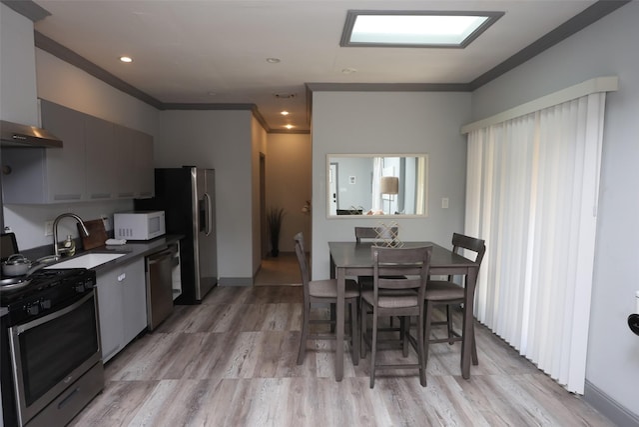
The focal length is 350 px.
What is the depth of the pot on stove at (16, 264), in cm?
202.3
